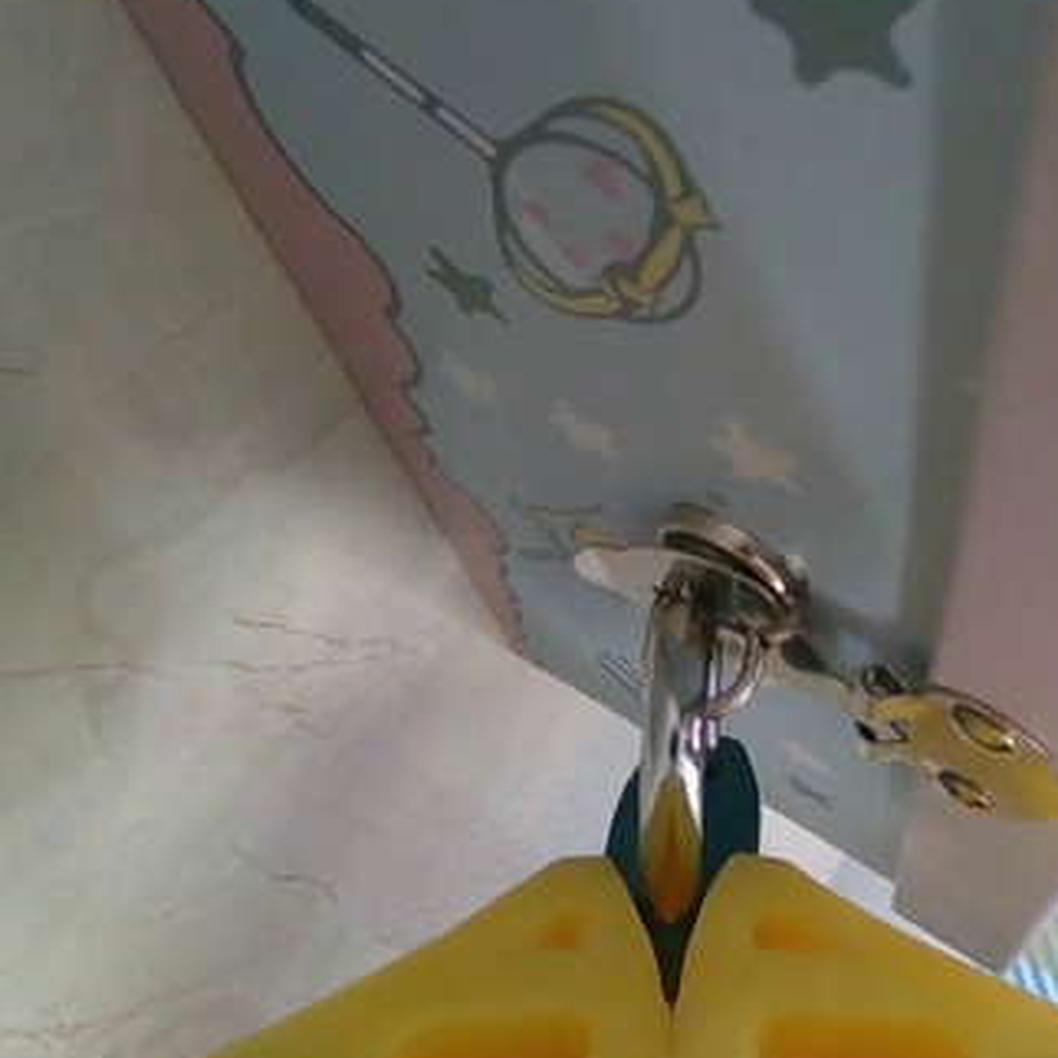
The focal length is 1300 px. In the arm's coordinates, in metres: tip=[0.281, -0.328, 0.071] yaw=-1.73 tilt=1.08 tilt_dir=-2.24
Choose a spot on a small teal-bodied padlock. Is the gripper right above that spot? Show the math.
Small teal-bodied padlock: pixel (731, 809)
Where the gripper would land: (151, 625)
Offset right in the picture ≈ 0.008 m
Offset up in the picture ≈ 0.005 m, ignoring height (the point only appears below the landing spot because of the viewpoint)
Picture right, in the arm's axes = (cos(yaw), sin(yaw)) = (cos(-1.73), sin(-1.73)) = (-0.159, -0.987)
Picture up, in the arm's axes = (-sin(yaw), cos(yaw)) = (0.987, -0.159)
Move = offset right × picture right + offset up × picture up = 0.008 × (-0.159, -0.987) + 0.005 × (0.987, -0.159) = (0.004, -0.009) m
Target = tip + move = (0.281, -0.328) + (0.004, -0.009) = (0.285, -0.337) m
Distance to move = √(0.004² + (-0.009)²) = 0.010 m
Lined up (within 0.02 m)? 0.010 < 0.02, so yes
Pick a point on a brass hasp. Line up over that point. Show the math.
Brass hasp: pixel (961, 744)
Where the gripper would land: (151, 625)
Offset right in the picture ≈ 0.023 m
Offset up in the picture ≈ 0.003 m
Picture right, in the arm's axes = (cos(yaw), sin(yaw)) = (cos(-1.73), sin(-1.73)) = (-0.159, -0.987)
Picture up, in the arm's axes = (-sin(yaw), cos(yaw)) = (0.987, -0.159)
Move = offset right × picture right + offset up × picture up = 0.023 × (-0.159, -0.987) + 0.003 × (0.987, -0.159) = (-0.001, -0.023) m
Target = tip + move = (0.281, -0.328) + (-0.001, -0.023) = (0.280, -0.351) m
Distance to move = √((-0.001)² + (-0.023)²) = 0.023 m
Lined up to begin with (within 0.02 m)? 0.023 ≥ 0.02, so no
